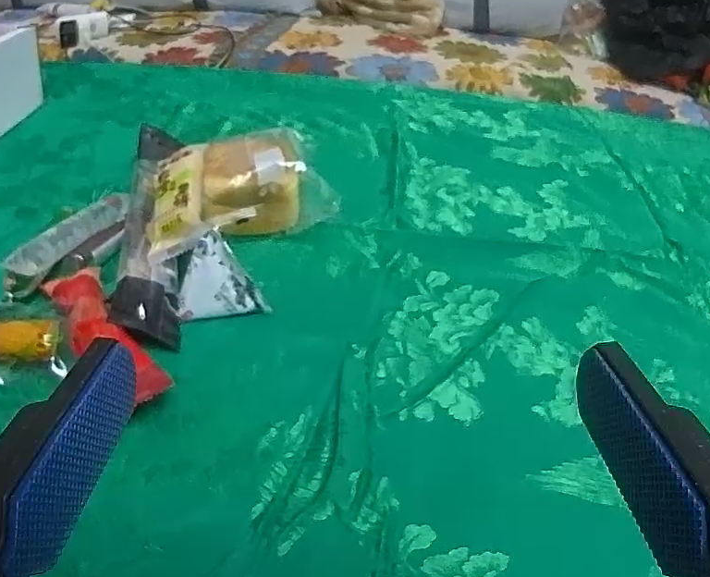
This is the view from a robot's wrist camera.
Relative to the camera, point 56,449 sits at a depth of 3.2in.
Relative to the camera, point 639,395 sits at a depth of 3.6in.
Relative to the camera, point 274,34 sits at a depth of 43.9in.
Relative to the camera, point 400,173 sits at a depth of 19.3in.
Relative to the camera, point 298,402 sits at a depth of 11.4in.
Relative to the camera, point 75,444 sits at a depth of 3.4in.
